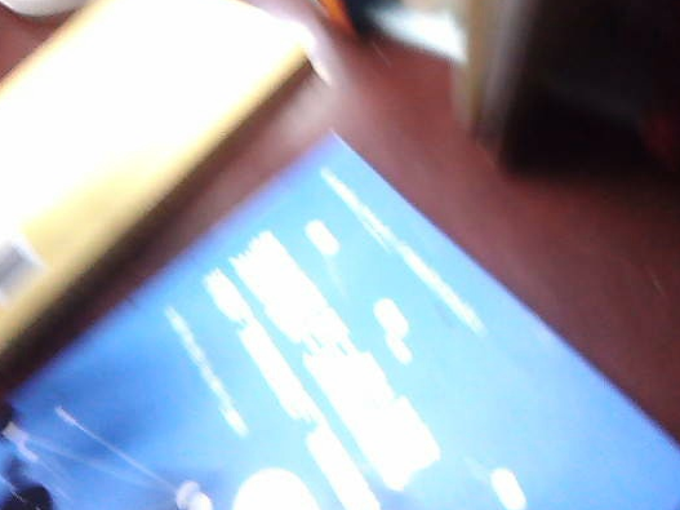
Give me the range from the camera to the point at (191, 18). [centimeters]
The depth is 31.0 cm.
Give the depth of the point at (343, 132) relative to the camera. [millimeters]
It's roughly 261 mm from the lens.
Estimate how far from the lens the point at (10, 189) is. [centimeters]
29.4 cm, roughly.
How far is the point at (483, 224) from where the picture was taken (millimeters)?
219 mm.
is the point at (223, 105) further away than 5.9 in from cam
Yes.
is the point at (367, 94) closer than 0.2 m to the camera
No.
